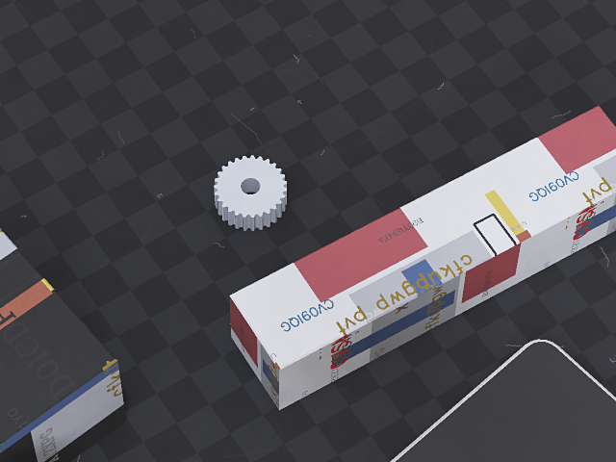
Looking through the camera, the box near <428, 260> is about 39.6 inches away.
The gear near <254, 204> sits 41.4 inches from the camera.
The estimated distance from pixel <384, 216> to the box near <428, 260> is 1.2 inches.
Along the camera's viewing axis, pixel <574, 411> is 39.5 inches out.
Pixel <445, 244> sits 39.7 inches from the camera.
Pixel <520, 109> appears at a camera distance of 43.2 inches.
